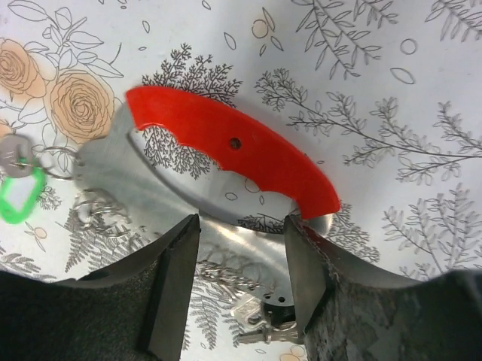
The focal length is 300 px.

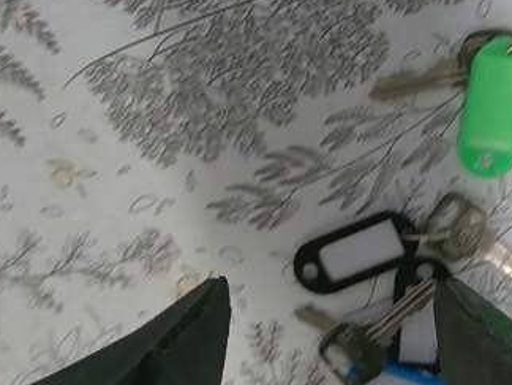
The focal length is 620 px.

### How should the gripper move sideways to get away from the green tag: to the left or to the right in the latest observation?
left

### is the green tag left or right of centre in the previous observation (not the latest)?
left

